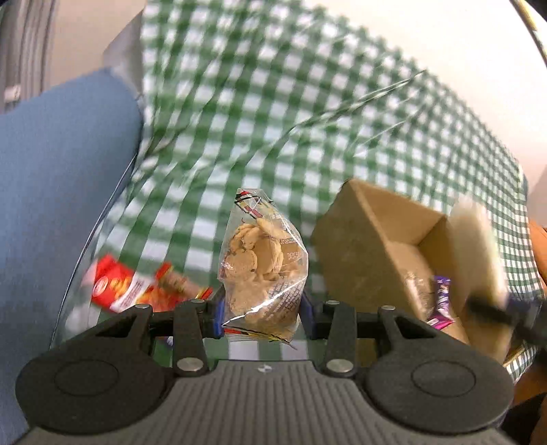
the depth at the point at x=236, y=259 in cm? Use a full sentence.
The point at x=236, y=259 sits 14.7 centimetres from the camera.
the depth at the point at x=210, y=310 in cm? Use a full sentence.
The point at x=210, y=310 sits 9.9 centimetres from the camera.
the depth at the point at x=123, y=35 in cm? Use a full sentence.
The point at x=123, y=35 sits 34.6 centimetres from the camera.
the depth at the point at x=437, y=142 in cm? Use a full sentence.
The point at x=437, y=142 sits 61.9 centimetres from the camera.
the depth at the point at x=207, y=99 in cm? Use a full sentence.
The point at x=207, y=99 sits 46.7 centimetres from the camera.
